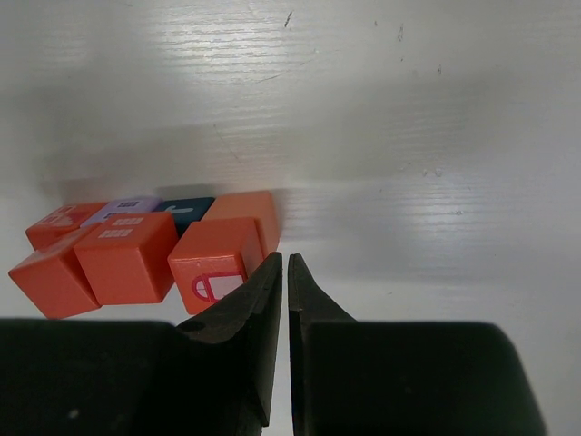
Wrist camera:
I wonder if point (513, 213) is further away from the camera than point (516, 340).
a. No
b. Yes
a. No
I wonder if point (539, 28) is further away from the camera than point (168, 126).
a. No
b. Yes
a. No
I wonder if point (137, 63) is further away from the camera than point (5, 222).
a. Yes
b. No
b. No
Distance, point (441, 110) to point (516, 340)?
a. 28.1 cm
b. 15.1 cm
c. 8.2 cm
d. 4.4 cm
b. 15.1 cm
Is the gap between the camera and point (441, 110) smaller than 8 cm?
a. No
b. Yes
a. No
